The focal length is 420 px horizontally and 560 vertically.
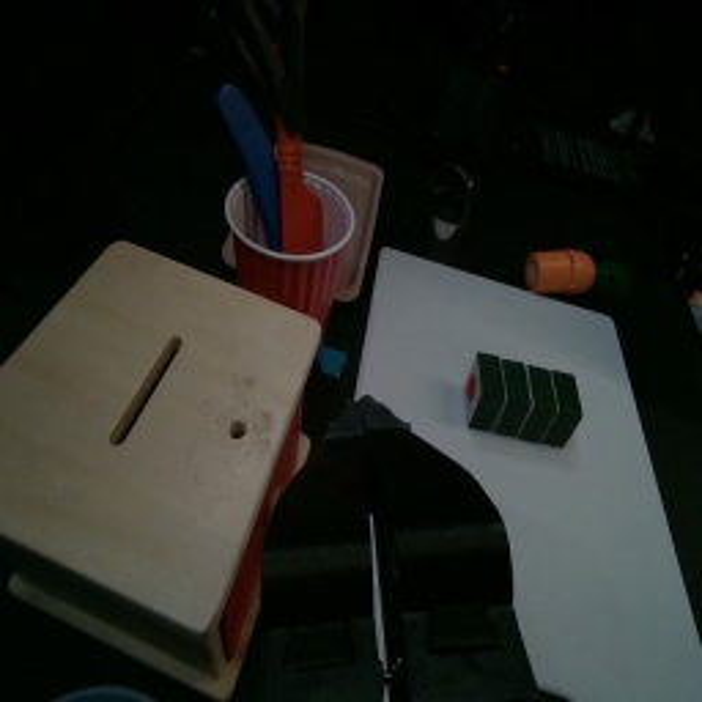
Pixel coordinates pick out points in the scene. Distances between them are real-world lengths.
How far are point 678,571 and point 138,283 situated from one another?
0.436 m

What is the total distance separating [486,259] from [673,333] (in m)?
0.230

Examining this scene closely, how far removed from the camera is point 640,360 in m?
0.473

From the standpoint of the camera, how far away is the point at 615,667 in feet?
0.973

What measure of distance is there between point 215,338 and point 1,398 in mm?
100

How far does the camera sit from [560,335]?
0.472 metres

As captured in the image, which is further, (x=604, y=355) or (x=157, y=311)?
(x=604, y=355)

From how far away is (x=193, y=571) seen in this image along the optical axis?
0.561 ft

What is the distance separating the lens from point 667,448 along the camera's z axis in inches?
16.10

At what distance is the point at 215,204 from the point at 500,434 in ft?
1.274

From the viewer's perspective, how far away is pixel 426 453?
0.328 feet

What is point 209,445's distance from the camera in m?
0.199

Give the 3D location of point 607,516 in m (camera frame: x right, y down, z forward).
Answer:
(0.219, 0.106, 0.360)

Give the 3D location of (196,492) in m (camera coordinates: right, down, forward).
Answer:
(-0.070, 0.047, 0.187)

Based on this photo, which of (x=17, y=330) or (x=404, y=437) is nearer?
(x=404, y=437)

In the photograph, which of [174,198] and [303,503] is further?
[174,198]

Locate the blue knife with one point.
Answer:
(253, 152)

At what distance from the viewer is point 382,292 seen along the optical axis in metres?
0.473
